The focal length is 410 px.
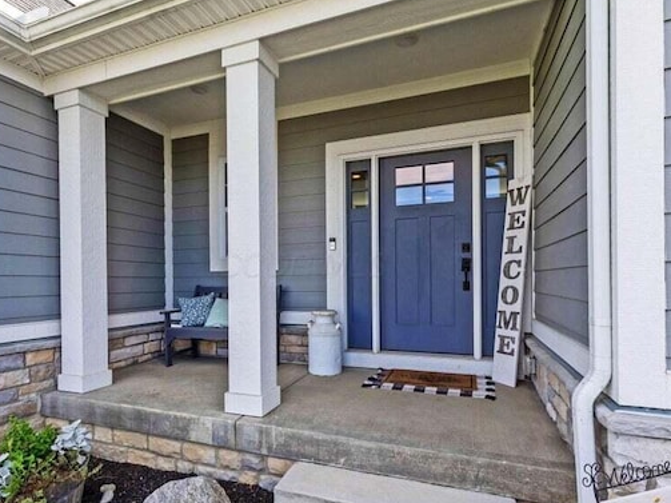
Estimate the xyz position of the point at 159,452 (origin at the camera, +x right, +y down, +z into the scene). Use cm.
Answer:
(-107, 123, 236)

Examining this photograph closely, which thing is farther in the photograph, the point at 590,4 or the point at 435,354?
the point at 435,354

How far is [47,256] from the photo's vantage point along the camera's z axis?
2.81 m

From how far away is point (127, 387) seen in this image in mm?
2789

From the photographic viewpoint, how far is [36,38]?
2.45m

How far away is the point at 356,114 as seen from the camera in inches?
141

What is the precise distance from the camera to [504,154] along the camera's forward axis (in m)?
3.31

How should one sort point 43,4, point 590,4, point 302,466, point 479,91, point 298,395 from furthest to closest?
point 43,4
point 479,91
point 298,395
point 302,466
point 590,4

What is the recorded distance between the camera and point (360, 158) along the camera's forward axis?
3608mm

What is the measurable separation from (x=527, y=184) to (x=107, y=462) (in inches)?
133

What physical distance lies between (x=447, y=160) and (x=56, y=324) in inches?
129

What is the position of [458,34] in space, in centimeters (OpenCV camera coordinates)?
(76, -136, 268)

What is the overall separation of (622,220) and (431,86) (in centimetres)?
220

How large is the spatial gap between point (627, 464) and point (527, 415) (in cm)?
86

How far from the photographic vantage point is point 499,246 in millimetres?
3301

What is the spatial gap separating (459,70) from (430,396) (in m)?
2.37

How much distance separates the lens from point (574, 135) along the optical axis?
1.96 m

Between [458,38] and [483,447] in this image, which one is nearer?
[483,447]

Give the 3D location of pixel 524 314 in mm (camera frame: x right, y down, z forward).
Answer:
(1350, 457, 3042)

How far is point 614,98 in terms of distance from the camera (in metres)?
1.54

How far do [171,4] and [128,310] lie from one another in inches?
96.6

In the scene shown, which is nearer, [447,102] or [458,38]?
[458,38]

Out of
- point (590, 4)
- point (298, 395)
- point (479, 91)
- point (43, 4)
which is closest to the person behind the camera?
point (590, 4)
